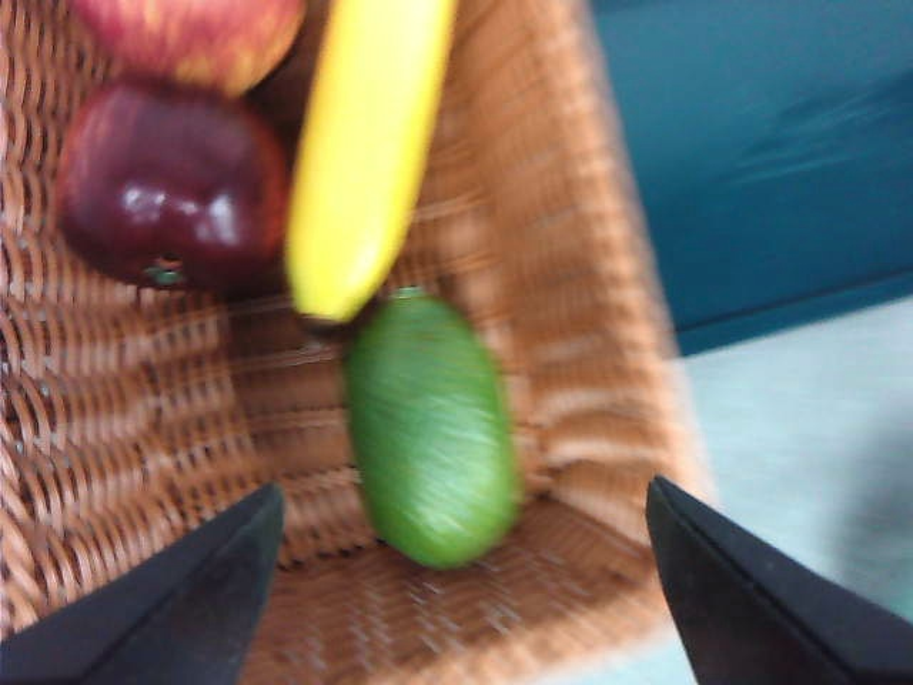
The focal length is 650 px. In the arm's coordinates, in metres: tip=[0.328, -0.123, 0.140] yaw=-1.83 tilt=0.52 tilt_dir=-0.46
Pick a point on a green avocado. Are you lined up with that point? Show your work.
Green avocado: pixel (430, 420)
Where the gripper would land: (448, 481)
Error right in the picture ≈ -0.004 m
Error up in the picture ≈ 0.016 m
Picture right, in the arm's axes = (cos(yaw), sin(yaw)) = (cos(-1.83), sin(-1.83)) = (-0.256, -0.967)
Picture up, in the arm's axes = (-sin(yaw), cos(yaw)) = (0.967, -0.256)
Move = error right × picture right + error up × picture up = -0.004 × (-0.256, -0.967) + 0.016 × (0.967, -0.256) = (0.016, 0.000) m
New position = tip + move = (0.328, -0.123) + (0.016, 0.000) = (0.344, -0.123) m
Distance to move = √(0.016² + 0.000²) = 0.016 m
Lined up (within 0.02 m)? 0.016 < 0.02, so yes
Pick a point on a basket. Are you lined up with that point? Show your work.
Basket: pixel (153, 406)
Where the gripper would land: (448, 481)
Error right in the picture ≈ -0.094 m
Error up in the picture ≈ 0.024 m
Picture right, in the arm's axes = (cos(yaw), sin(yaw)) = (cos(-1.83), sin(-1.83)) = (-0.256, -0.967)
Picture up, in the arm's axes = (-sin(yaw), cos(yaw)) = (0.967, -0.256)
Move = error right × picture right + error up × picture up = -0.094 × (-0.256, -0.967) + 0.024 × (0.967, -0.256) = (0.047, 0.085) m
New position = tip + move = (0.328, -0.123) + (0.047, 0.085) = (0.375, -0.038) m
Distance to move = √(0.047² + 0.085²) = 0.097 m
Lined up (within 0.02 m)? 0.097 ≥ 0.02, so no
